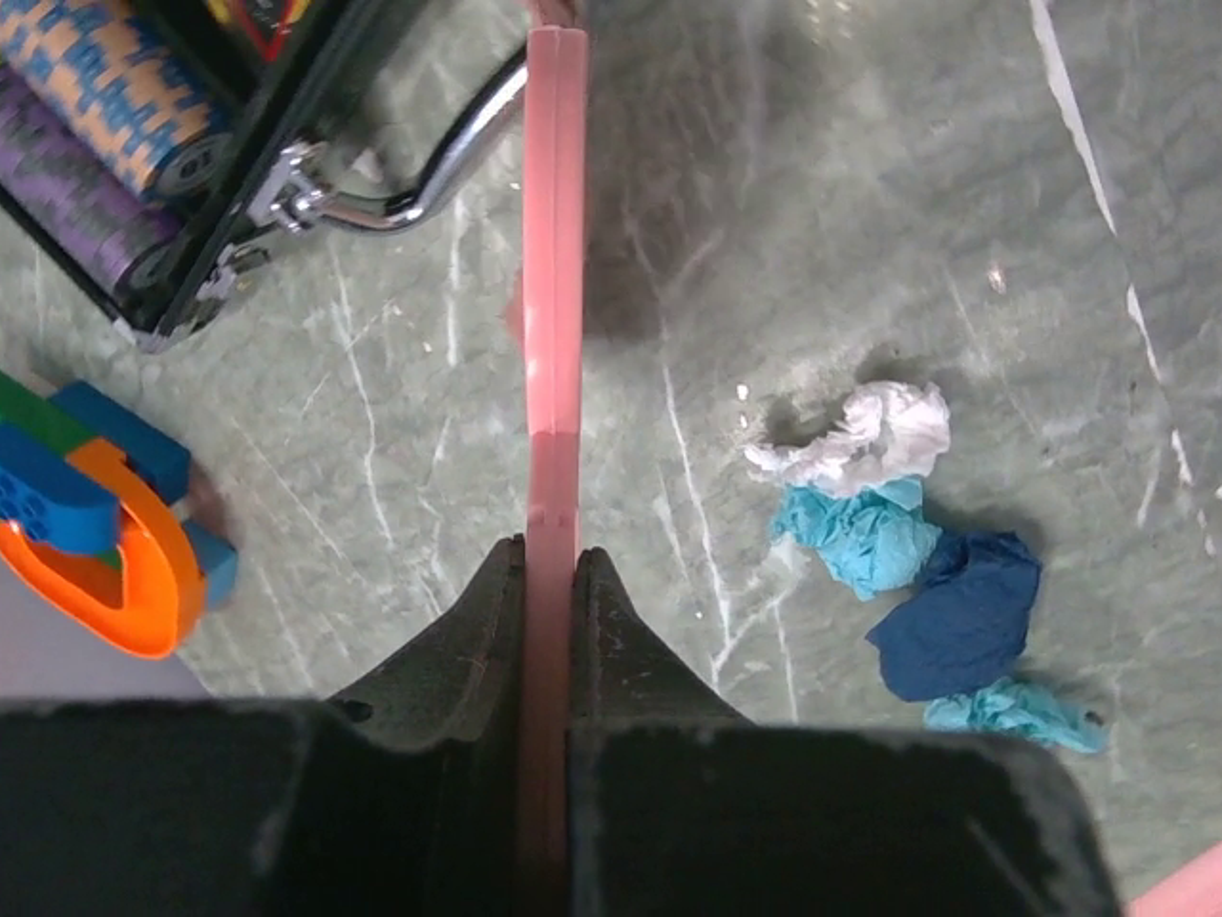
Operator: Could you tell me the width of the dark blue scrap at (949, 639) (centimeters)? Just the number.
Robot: 3.7
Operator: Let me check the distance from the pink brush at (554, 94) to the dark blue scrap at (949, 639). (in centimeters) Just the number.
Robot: 18.7
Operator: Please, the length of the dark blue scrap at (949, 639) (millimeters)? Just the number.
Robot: 60
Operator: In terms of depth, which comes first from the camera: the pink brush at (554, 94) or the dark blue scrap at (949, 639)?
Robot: pink brush
